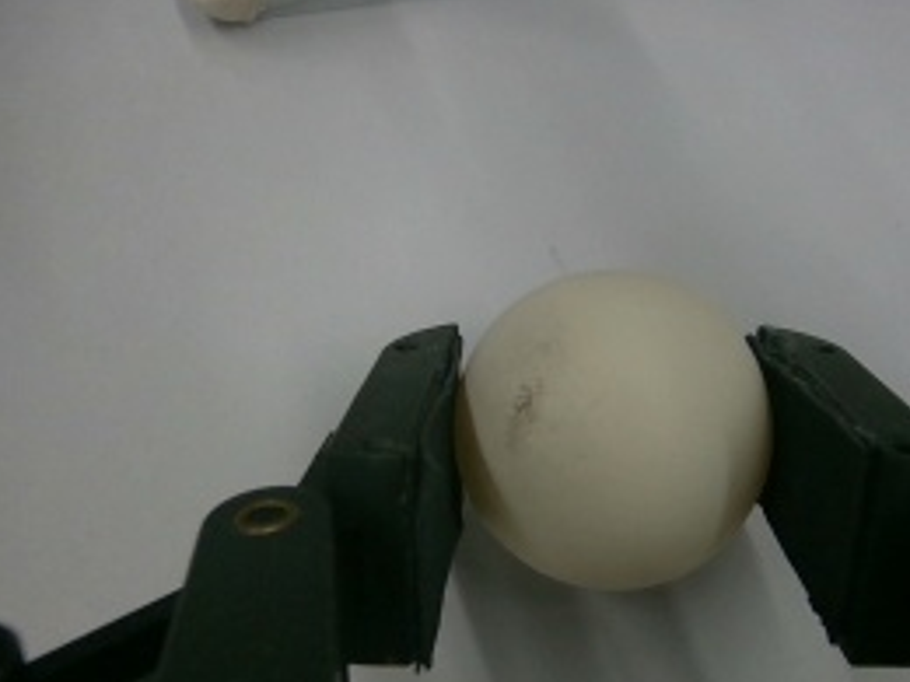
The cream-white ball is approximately 3.1 centimeters in width.
